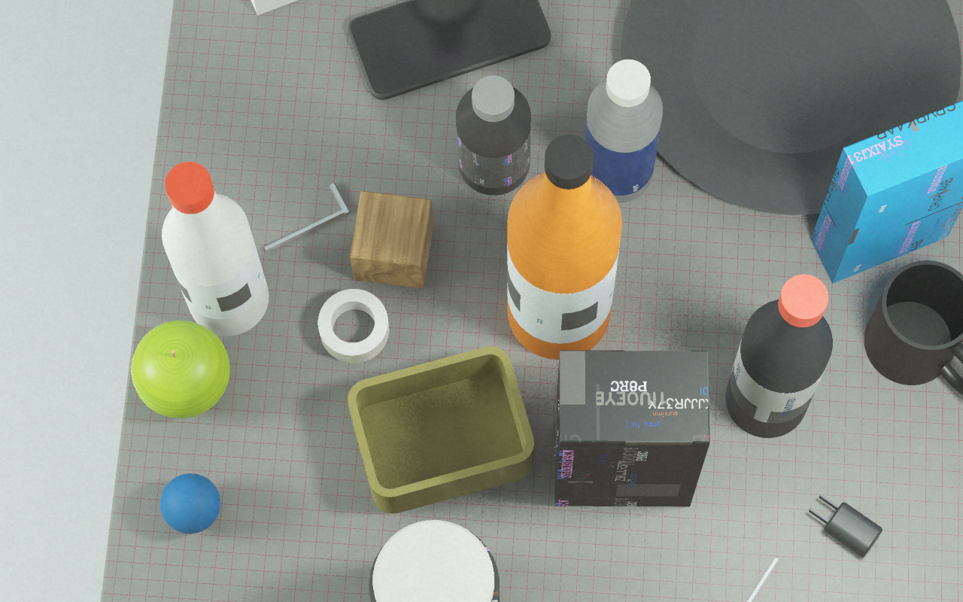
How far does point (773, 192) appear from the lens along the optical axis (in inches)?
68.61

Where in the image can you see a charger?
(850, 527)

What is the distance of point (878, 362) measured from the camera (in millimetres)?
1698

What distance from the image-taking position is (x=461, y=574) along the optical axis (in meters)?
1.535

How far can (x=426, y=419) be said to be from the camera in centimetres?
170.1

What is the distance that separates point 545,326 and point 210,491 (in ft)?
0.863

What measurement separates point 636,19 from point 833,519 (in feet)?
1.354

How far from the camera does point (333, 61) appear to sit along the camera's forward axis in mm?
1796

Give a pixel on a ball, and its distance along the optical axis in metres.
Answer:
(189, 503), 1.643 metres

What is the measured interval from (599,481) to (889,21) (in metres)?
0.447

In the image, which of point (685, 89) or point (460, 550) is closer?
point (460, 550)

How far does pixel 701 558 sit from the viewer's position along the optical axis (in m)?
1.669

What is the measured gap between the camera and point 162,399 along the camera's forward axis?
65.28 inches

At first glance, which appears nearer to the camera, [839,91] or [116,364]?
[839,91]

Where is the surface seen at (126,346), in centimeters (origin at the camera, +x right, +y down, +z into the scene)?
(-38.6, 4.9, 254.9)

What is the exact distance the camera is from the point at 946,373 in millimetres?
1685

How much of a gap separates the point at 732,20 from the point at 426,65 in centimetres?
23.7

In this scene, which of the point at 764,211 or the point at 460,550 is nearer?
the point at 460,550

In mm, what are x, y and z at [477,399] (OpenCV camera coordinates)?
(-3, 71, 1706)
